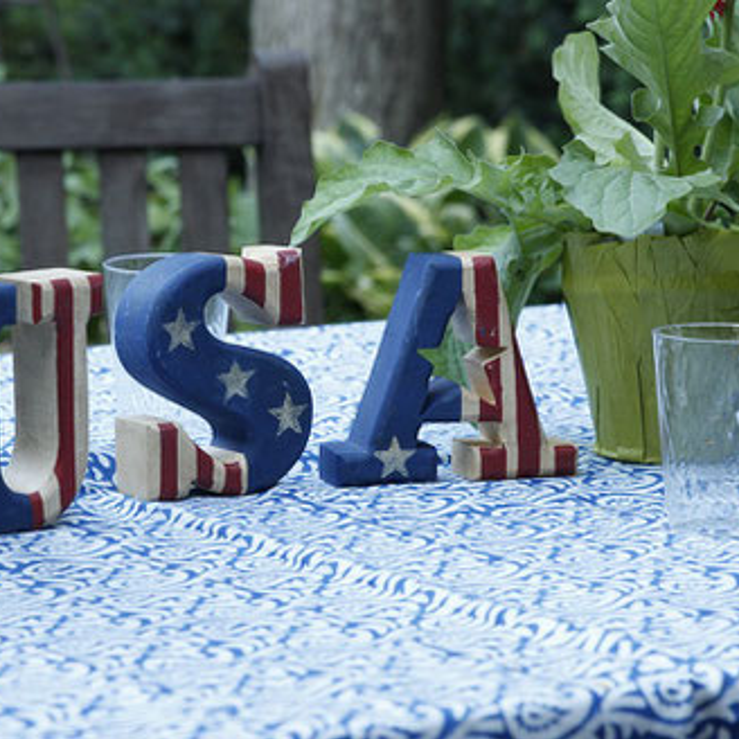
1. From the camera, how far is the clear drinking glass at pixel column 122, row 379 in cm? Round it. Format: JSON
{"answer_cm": 159}
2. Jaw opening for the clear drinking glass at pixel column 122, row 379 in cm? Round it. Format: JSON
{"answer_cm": 8}
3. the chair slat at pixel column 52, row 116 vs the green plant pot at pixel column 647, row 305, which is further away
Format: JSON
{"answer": "chair slat"}
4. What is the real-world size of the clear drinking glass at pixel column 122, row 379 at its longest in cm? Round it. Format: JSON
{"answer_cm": 13}
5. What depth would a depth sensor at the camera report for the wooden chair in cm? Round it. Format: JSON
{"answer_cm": 261}
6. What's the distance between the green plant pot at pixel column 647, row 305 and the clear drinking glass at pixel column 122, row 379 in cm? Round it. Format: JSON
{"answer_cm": 34}
